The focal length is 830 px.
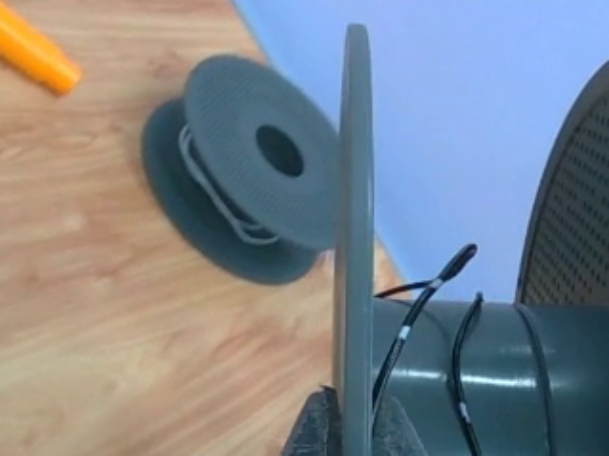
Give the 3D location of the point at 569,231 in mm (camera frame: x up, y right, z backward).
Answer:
(-1, 66, -202)

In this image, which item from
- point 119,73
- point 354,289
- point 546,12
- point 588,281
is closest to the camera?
point 354,289

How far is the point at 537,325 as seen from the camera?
16.9 centimetres

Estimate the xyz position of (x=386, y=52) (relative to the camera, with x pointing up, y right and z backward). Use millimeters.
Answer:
(194, 93, -942)

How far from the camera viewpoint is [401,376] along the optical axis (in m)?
0.16

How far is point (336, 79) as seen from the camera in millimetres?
985

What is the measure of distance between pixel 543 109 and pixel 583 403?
2.423 feet

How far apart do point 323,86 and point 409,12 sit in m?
0.14

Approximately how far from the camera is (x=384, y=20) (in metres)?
0.94

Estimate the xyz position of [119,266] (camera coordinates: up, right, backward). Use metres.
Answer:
(-0.030, -0.137, -0.629)

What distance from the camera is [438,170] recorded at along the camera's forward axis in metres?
0.93

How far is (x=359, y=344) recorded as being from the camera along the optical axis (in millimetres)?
102

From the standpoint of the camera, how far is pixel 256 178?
0.69 m

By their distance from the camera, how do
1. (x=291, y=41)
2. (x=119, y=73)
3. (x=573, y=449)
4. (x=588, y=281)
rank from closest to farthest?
1. (x=573, y=449)
2. (x=588, y=281)
3. (x=119, y=73)
4. (x=291, y=41)

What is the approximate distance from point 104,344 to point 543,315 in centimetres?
45.4

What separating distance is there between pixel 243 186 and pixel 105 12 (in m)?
0.23

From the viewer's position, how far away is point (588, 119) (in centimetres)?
19.5

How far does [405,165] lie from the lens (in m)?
0.95

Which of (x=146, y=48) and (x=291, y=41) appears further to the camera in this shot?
(x=291, y=41)

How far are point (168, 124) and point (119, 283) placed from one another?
18.3 centimetres

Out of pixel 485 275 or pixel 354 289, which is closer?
pixel 354 289

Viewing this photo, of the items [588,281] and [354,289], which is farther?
[588,281]

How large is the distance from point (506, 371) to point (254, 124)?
23.02 inches
